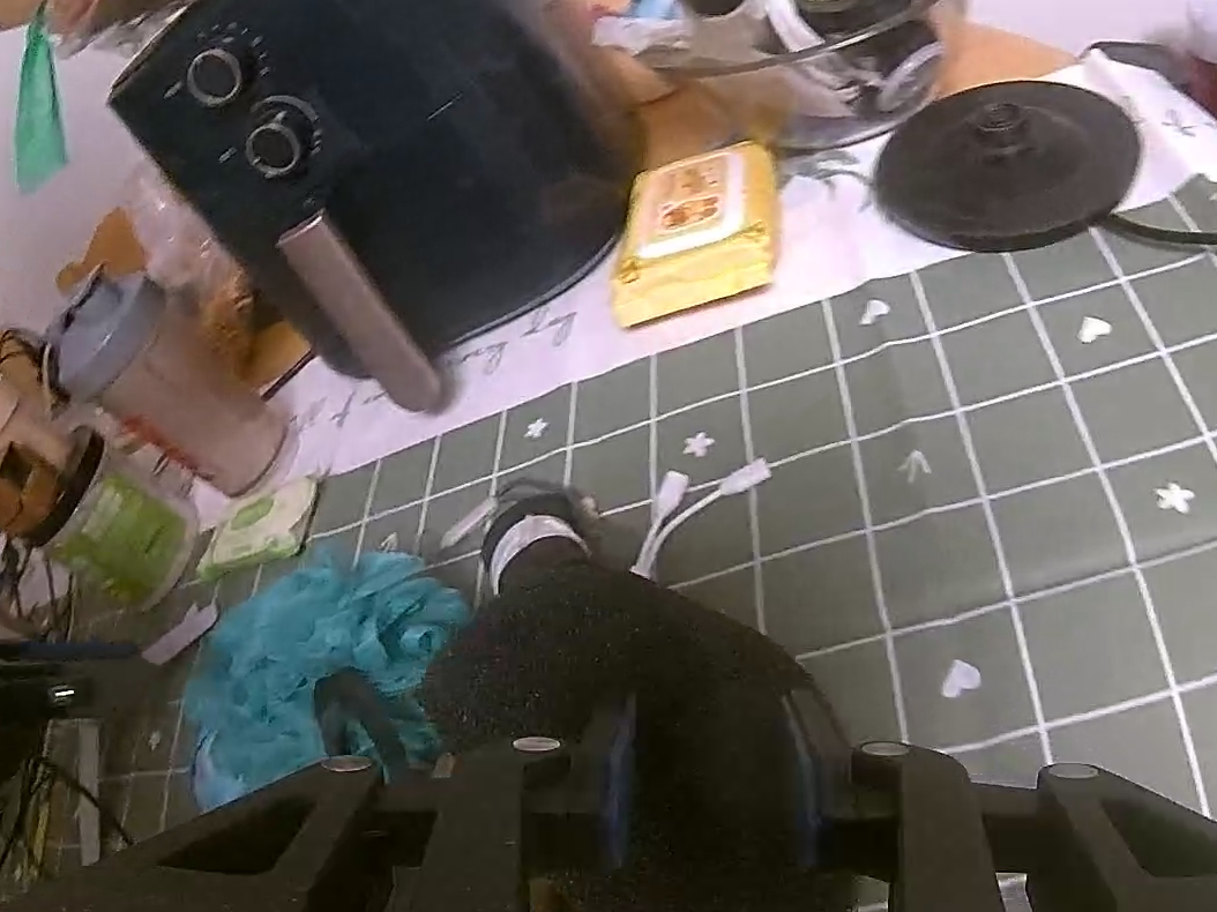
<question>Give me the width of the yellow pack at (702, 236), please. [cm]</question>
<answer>9.1 cm</answer>
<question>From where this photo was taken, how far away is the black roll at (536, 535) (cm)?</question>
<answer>35.4 cm</answer>
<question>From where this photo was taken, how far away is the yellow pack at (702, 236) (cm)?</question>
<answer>44.2 cm</answer>
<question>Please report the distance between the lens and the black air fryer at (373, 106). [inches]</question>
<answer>15.7 in</answer>
